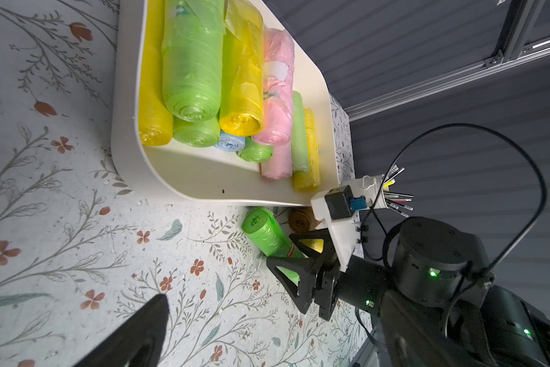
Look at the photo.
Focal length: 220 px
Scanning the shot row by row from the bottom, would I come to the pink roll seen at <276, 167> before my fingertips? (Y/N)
N
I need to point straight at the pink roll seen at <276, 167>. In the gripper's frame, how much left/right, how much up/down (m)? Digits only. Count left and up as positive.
[-0.006, -0.043]
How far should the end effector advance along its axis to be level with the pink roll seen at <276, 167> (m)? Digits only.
0.241
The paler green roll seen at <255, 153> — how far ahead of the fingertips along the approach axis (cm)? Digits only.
21.8
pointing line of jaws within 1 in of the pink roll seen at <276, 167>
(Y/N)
N
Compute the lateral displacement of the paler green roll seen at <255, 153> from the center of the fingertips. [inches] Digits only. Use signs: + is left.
0.9
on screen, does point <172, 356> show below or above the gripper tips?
below
